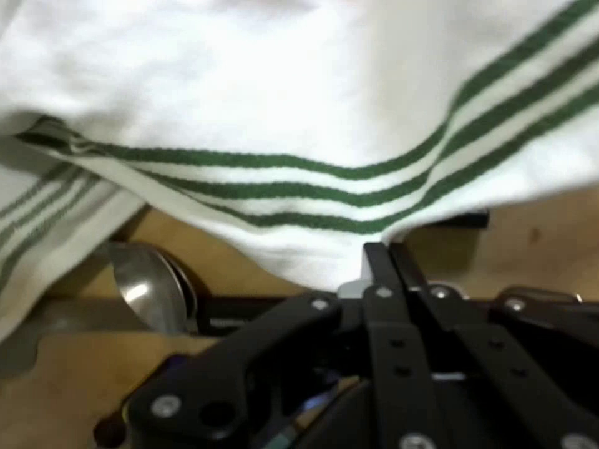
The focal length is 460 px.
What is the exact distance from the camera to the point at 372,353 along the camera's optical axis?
9.4 centimetres

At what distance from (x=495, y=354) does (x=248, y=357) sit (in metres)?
0.051

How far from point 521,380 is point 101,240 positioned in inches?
9.55

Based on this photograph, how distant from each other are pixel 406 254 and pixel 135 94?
0.133 m

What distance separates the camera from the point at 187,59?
0.198 meters

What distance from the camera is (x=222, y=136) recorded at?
0.654ft

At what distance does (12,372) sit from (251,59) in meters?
0.284

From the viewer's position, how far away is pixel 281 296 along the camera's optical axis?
27.2 cm

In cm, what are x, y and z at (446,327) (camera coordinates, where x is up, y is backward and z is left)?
(-2.4, -10.8, -3.5)

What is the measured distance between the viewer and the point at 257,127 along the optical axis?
199mm

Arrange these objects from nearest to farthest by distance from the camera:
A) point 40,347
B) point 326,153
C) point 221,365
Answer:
point 221,365, point 326,153, point 40,347

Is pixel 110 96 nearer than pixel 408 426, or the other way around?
pixel 408 426

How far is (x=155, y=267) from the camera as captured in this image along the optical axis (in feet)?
0.881

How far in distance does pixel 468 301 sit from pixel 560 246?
0.499ft

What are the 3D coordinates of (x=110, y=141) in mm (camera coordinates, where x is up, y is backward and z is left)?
(38, -208, 86)

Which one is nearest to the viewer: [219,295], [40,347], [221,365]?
[221,365]

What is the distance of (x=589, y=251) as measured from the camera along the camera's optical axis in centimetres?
24.2

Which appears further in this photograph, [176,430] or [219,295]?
[219,295]

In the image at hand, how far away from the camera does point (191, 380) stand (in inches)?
3.61

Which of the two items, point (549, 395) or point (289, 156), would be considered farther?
point (289, 156)

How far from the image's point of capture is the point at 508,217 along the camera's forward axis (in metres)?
0.243

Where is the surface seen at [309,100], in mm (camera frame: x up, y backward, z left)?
(54, -198, -4)

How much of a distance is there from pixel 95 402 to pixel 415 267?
27.6 centimetres
